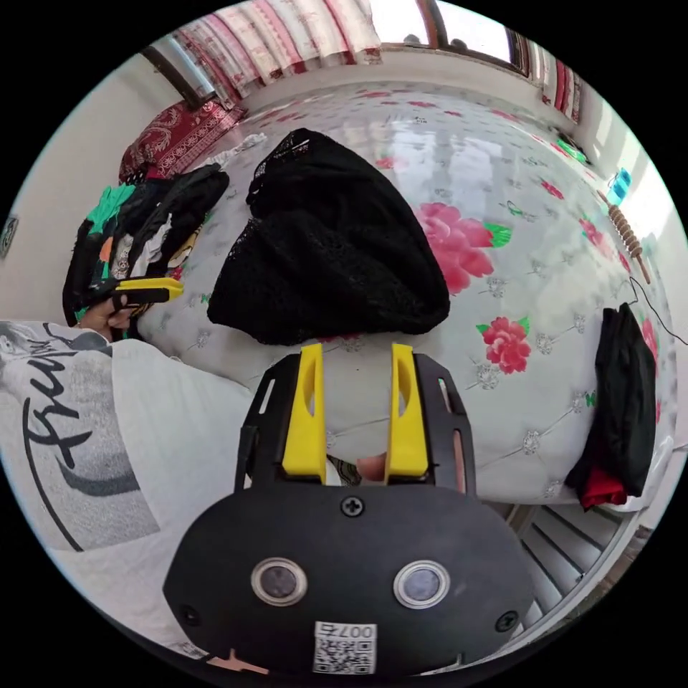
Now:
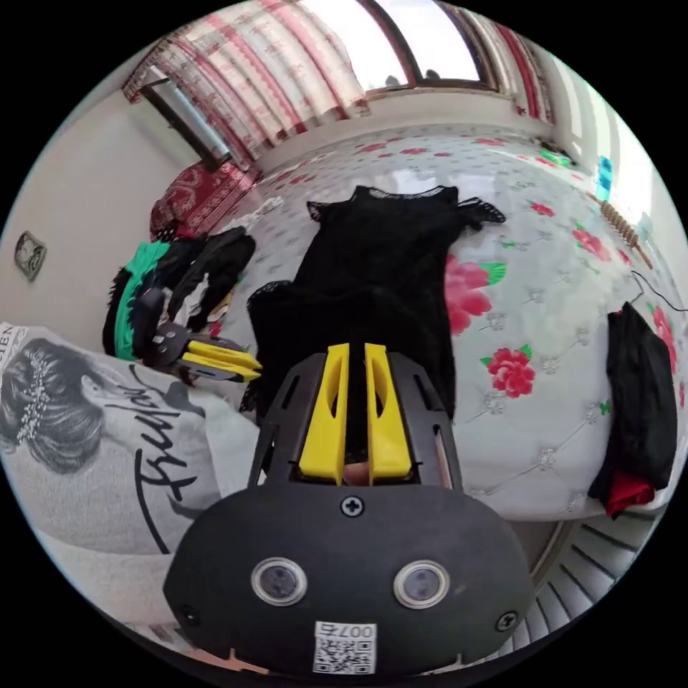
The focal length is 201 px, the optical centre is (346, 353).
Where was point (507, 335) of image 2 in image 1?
[507, 304]
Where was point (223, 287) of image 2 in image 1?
[187, 228]
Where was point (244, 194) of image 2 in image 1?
[224, 133]
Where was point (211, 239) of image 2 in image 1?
[180, 177]
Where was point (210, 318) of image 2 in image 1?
[170, 264]
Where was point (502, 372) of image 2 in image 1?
[498, 343]
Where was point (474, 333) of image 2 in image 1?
[472, 295]
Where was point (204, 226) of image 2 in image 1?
[177, 167]
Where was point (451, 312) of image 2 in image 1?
[448, 268]
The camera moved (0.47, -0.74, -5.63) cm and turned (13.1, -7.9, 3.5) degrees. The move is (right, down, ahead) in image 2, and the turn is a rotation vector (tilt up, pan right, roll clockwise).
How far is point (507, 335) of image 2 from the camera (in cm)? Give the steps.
In image 1: (507, 304)
Lens distortion: too large to triangulate
Depth by eye ≈ 29.2 cm
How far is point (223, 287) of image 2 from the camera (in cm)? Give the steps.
In image 1: (187, 228)
Lens distortion: too large to triangulate
Depth by eye ≈ 63.1 cm
